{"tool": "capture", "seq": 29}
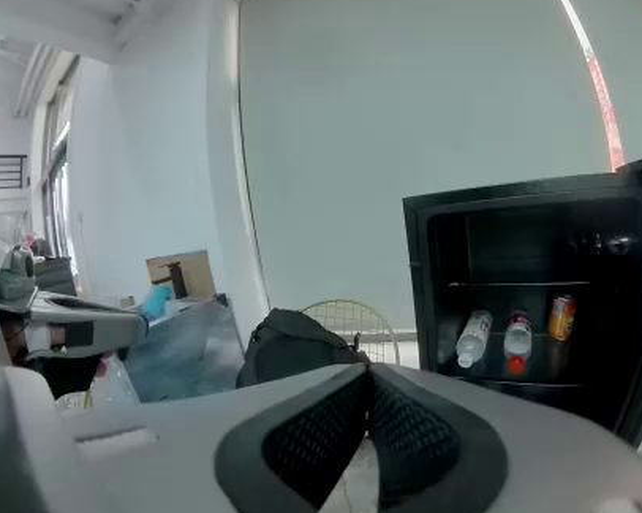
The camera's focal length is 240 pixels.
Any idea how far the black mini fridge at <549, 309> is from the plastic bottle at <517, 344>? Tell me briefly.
Around 16.1 cm, point to point.
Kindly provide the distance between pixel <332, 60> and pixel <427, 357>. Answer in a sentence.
It comes to 121.5 cm.
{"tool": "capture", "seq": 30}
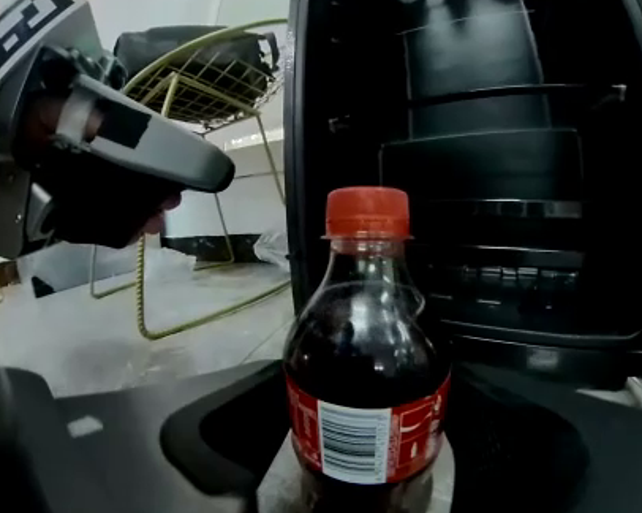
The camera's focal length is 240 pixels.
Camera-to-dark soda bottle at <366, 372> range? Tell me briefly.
6.2 cm from the camera.
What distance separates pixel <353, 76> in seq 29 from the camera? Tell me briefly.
Roughly 89.7 cm.
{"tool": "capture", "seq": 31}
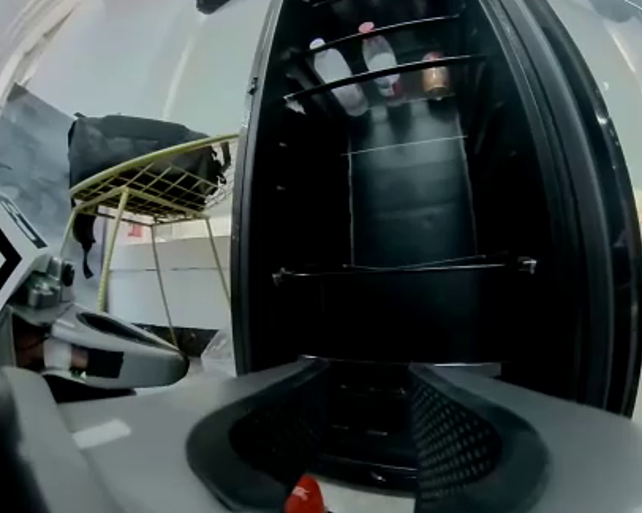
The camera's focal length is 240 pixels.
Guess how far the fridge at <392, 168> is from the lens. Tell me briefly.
Roughly 52.3 cm.
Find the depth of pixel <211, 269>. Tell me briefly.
Around 78.8 cm.
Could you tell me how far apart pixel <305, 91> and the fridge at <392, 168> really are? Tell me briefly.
About 28.5 cm apart.
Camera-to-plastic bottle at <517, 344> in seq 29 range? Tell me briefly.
Roughly 40.8 cm from the viewpoint.
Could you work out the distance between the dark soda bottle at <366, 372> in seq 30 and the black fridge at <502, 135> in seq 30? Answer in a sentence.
It's about 35.7 cm.
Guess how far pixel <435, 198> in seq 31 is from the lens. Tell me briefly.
Depth: 47.5 cm.
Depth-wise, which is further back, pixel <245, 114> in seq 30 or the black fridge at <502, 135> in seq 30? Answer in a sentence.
Pixel <245, 114> in seq 30, it's more distant.
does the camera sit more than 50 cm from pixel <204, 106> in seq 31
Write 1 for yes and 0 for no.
1
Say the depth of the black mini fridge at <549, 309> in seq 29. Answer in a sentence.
Its depth is about 43.8 cm.
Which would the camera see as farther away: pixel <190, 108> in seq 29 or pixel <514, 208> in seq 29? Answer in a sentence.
Pixel <190, 108> in seq 29 is further away.
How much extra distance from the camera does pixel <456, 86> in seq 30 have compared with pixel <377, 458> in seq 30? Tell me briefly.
31.1 cm, approximately.
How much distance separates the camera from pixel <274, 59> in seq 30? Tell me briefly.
Depth: 52.0 cm.
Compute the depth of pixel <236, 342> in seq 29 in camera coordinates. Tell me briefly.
Looks like 109.9 cm.
